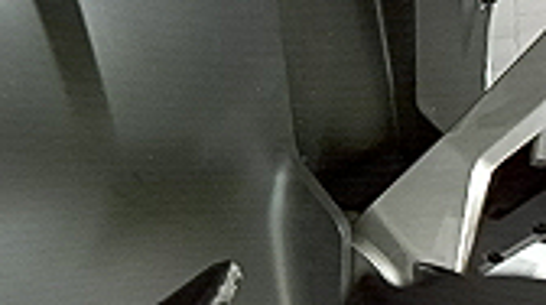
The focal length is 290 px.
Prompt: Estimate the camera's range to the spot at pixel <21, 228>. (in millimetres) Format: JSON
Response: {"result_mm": 134}

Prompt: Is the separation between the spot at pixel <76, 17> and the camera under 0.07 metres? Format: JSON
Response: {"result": false}

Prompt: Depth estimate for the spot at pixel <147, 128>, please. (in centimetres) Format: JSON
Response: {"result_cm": 16.2}

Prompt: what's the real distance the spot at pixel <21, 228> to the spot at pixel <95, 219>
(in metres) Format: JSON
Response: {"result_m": 0.030}

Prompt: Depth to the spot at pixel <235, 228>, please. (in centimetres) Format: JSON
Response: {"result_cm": 20.8}

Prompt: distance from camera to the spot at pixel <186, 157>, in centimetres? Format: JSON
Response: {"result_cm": 17.9}

